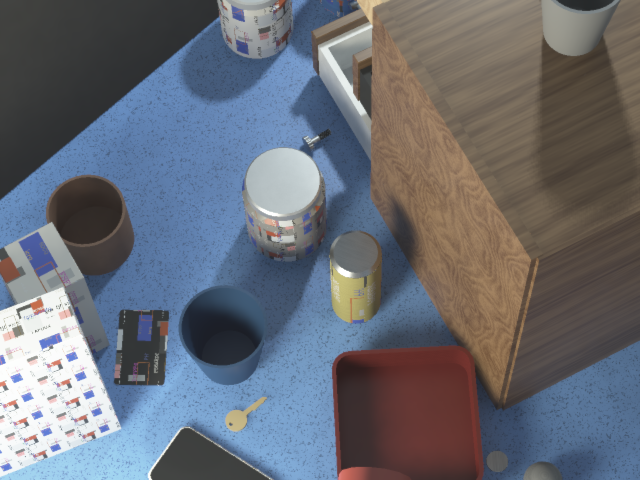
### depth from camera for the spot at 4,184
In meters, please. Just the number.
2.25

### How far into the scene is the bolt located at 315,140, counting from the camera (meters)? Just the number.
1.90

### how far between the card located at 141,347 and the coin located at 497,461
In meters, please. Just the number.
0.40

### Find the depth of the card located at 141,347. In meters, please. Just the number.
1.81

